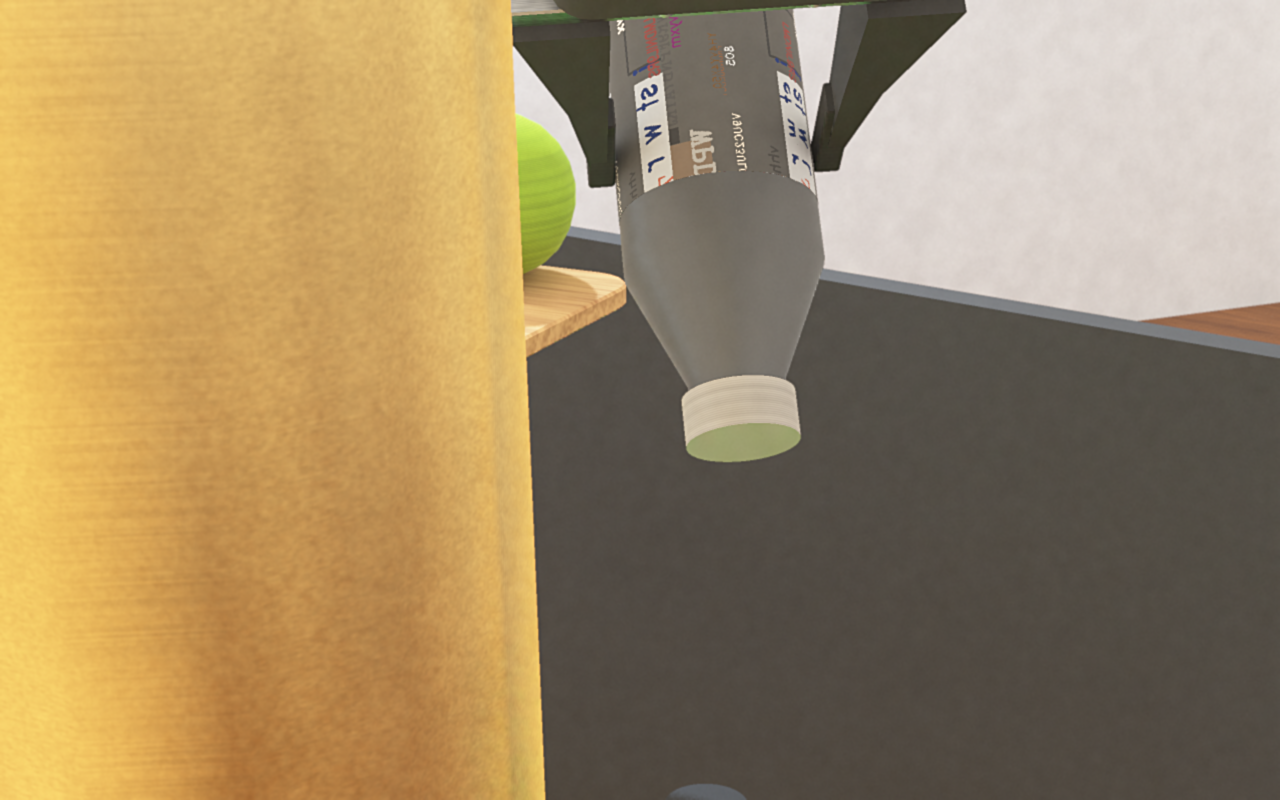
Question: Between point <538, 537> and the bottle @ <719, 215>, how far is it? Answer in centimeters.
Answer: 66.1

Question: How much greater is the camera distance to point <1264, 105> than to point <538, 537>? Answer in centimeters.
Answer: 350.8

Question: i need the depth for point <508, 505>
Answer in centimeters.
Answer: 24.9

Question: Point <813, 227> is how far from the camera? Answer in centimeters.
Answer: 54.0

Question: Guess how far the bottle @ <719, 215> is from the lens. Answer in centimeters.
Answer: 52.6

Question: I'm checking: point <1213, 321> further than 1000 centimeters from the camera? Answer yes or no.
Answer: No.

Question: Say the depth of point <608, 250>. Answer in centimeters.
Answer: 108.8

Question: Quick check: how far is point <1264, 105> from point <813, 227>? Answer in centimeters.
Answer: 440.9

